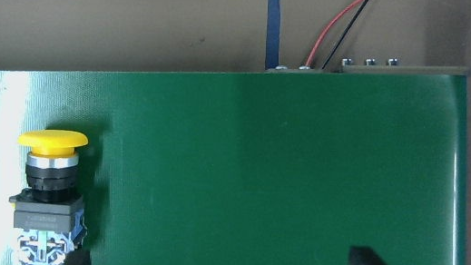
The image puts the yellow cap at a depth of 24.7 centimetres.
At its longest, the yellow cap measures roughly 3.9 centimetres.
